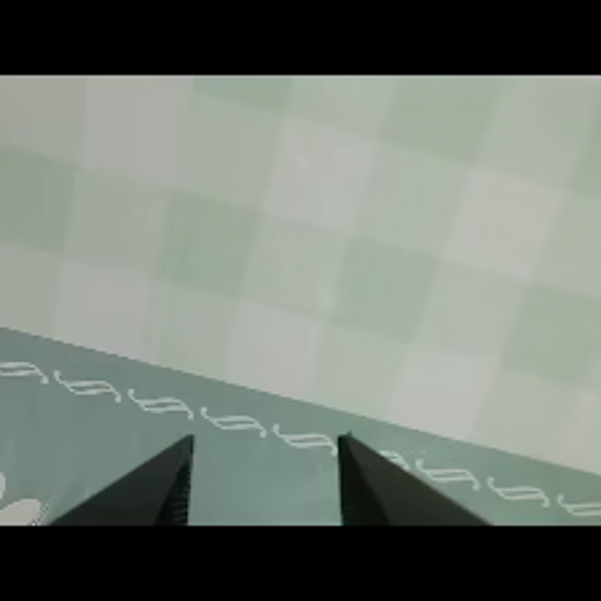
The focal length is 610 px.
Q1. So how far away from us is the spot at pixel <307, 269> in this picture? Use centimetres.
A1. 27.2 centimetres

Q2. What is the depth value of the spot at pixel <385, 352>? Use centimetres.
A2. 28.2 centimetres

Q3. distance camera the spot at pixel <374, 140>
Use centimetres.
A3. 25.5 centimetres

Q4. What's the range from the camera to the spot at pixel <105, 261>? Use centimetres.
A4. 27.5 centimetres

